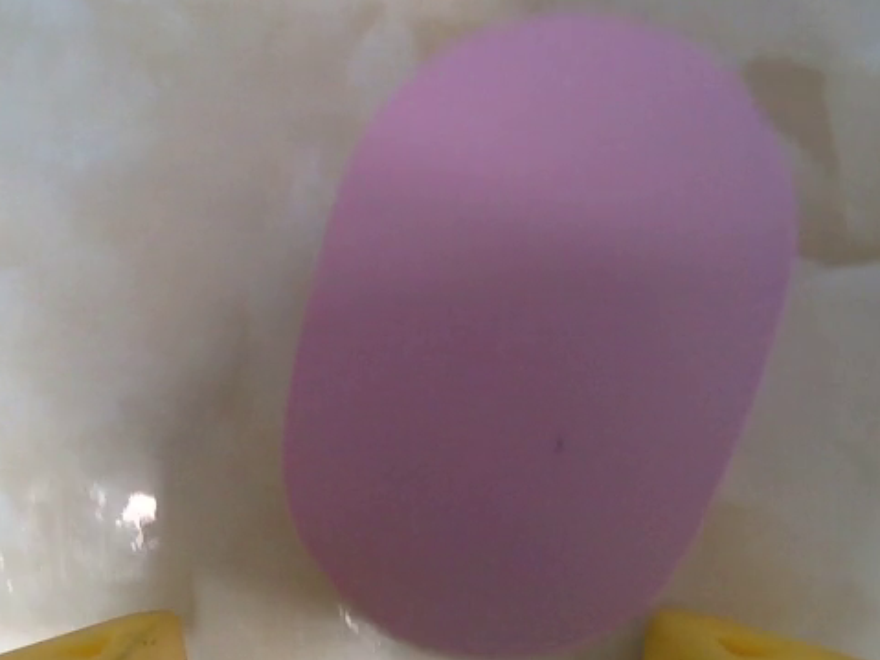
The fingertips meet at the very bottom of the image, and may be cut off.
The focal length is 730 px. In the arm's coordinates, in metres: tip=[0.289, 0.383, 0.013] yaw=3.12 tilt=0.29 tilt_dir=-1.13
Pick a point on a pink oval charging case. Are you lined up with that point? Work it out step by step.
Pink oval charging case: pixel (550, 284)
Where the gripper would land: (418, 632)
Gap right in the picture ≈ 0.016 m
Gap up in the picture ≈ 0.047 m
Picture right, in the arm's axes = (cos(yaw), sin(yaw)) = (cos(3.12), sin(3.12)) = (-1.000, 0.022)
Picture up, in the arm's axes = (-sin(yaw), cos(yaw)) = (-0.022, -1.000)
Move = gap right * picture right + gap up * picture up = 0.016 * (-1.000, 0.022) + 0.047 * (-0.022, -1.000) = (-0.017, -0.047) m
New position = tip + move = (0.289, 0.383) + (-0.017, -0.047) = (0.272, 0.336) m
Length of the move = sqrt((-0.017)^2 + (-0.047)^2) = 0.050 m
Lined up (within 0.02 m)? 0.050 >= 0.02, so no
